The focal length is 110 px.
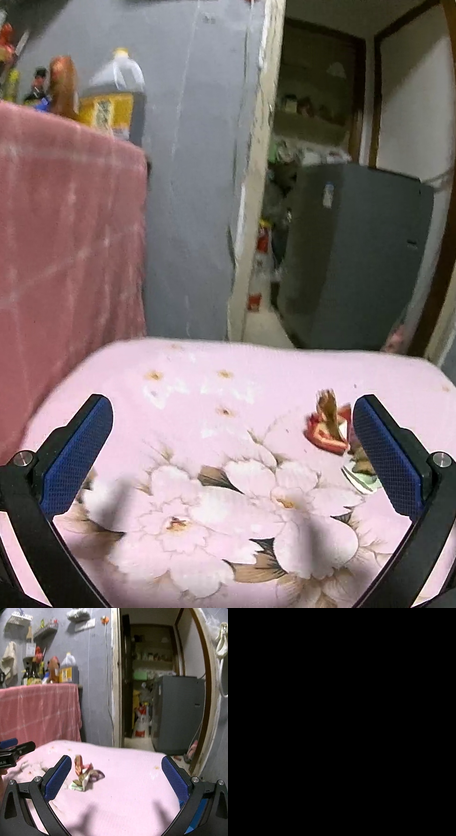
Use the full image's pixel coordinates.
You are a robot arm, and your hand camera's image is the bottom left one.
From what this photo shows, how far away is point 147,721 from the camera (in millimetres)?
1558

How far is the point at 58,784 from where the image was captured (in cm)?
7.2

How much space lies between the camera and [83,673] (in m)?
0.66

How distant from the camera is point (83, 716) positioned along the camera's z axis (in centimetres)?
74.7

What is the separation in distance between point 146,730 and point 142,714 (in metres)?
0.25

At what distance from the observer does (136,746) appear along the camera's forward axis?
1.37 meters

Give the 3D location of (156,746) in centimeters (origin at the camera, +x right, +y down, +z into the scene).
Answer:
(46.5, 26.2, 109.4)

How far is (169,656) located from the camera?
148.0cm

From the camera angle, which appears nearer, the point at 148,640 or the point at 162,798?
the point at 162,798

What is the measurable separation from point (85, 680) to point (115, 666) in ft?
0.70

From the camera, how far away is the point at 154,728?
1317 millimetres

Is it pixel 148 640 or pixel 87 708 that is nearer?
pixel 87 708

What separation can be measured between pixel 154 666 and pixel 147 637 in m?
0.63

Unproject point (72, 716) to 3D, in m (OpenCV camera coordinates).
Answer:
(-0.243, -0.032, 0.597)

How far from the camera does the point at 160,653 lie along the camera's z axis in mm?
1518

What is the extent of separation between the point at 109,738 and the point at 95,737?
0.328ft

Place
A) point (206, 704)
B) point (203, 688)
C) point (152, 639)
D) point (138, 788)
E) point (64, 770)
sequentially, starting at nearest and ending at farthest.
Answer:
1. point (64, 770)
2. point (138, 788)
3. point (206, 704)
4. point (203, 688)
5. point (152, 639)
